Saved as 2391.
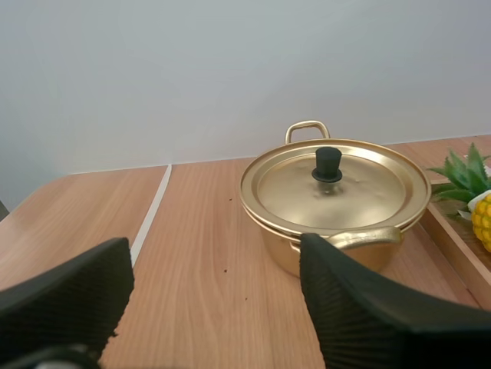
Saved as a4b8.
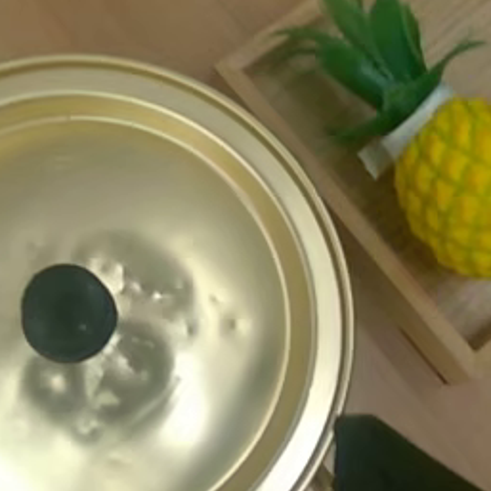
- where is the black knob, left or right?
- left
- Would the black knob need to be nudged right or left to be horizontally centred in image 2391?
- left
